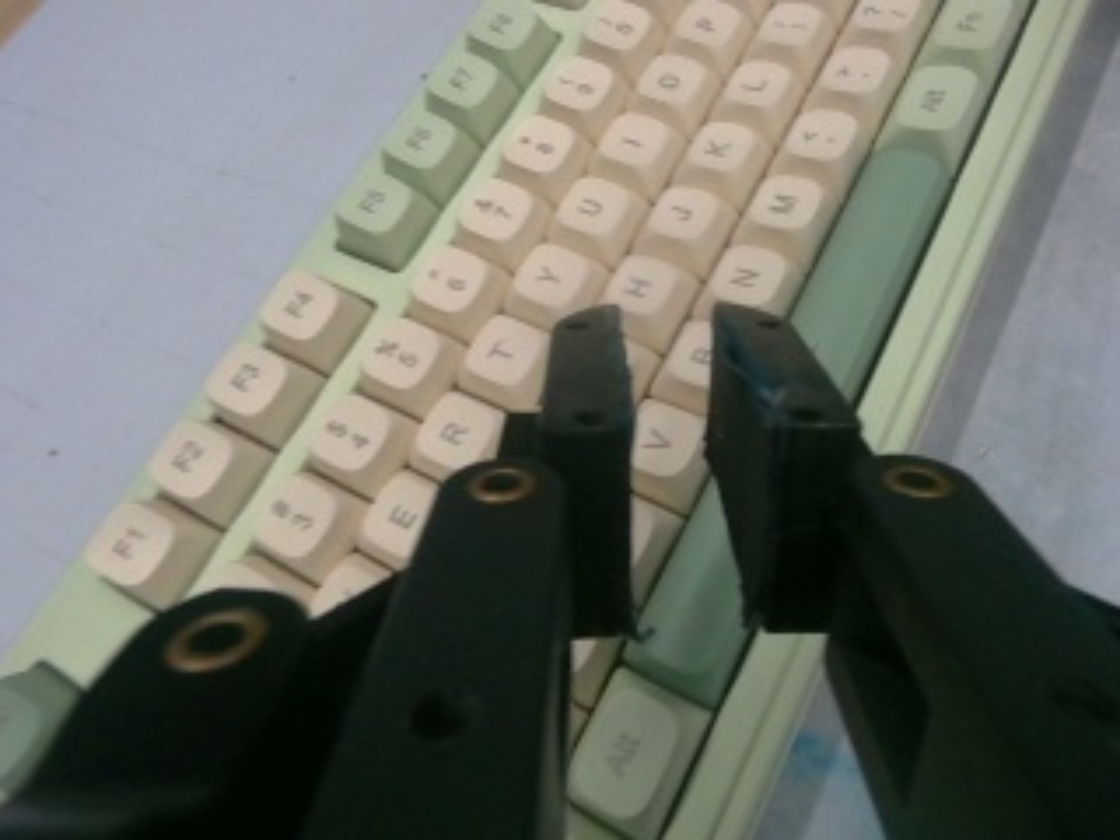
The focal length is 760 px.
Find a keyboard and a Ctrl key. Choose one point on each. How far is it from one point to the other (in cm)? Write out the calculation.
Keyboard: at (649, 155), depth: about 16.6 cm
Ctrl key: at (645, 729), depth: about 12.0 cm
Gap in the image plane: about 10.7 cm
Depth gap = 16.6 - 12.0 = 4.6 cm
Total distance = sqrt(gap in the image plane^2 + depth gap^2) = sqrt(10.7^2 + 4.6^2) = 11.6 cm
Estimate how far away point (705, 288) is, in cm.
15.2
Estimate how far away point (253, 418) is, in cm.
15.3
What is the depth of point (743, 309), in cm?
10.9
